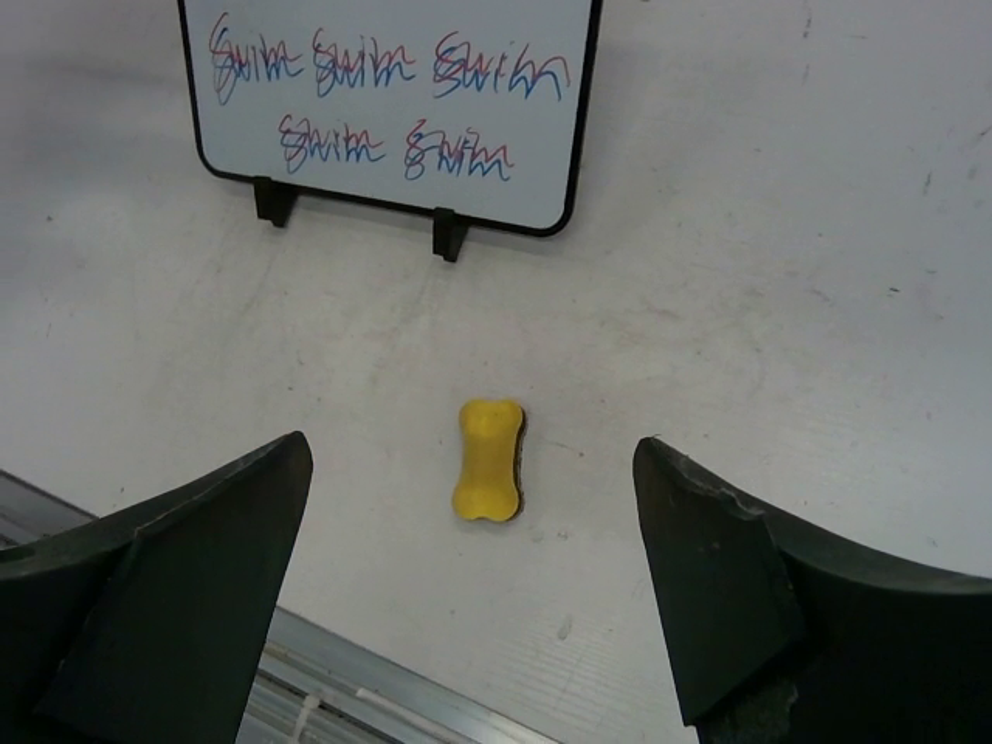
Not the length, the width: how wide is the yellow eraser block at 487,492?
A. 3.2 cm B. 6.8 cm
=> A
Measure longest side of the yellow eraser block at 487,492.
A. 13.1 cm B. 45.2 cm C. 24.3 cm D. 7.0 cm
=> D
In this picture, how far from the camera is the whiteboard at 422,104?
A. 37.9 cm B. 75.4 cm
=> A
Find the depth of the yellow eraser block at 487,492.
A. 10.3 cm B. 67.2 cm C. 19.2 cm D. 35.9 cm
=> D
